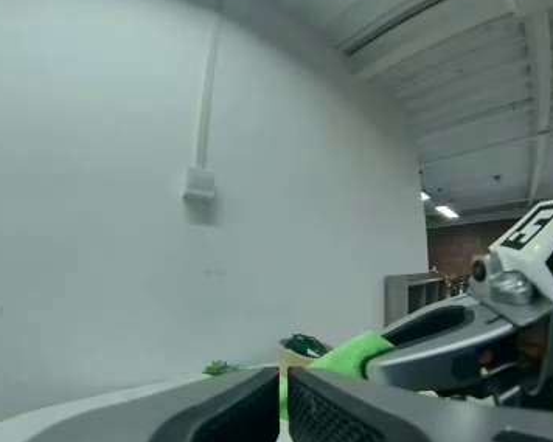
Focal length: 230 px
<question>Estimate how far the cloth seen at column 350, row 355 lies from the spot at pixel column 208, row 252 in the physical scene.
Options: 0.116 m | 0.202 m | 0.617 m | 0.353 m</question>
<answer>0.617 m</answer>
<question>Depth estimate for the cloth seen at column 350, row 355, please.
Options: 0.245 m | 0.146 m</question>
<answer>0.146 m</answer>
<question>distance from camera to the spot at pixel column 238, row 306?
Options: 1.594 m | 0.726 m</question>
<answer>0.726 m</answer>
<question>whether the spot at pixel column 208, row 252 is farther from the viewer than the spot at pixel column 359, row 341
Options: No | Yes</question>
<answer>Yes</answer>
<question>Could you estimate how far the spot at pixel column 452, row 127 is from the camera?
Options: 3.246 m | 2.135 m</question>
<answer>2.135 m</answer>
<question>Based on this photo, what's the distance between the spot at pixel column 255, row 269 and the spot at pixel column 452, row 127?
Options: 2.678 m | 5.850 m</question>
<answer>2.678 m</answer>
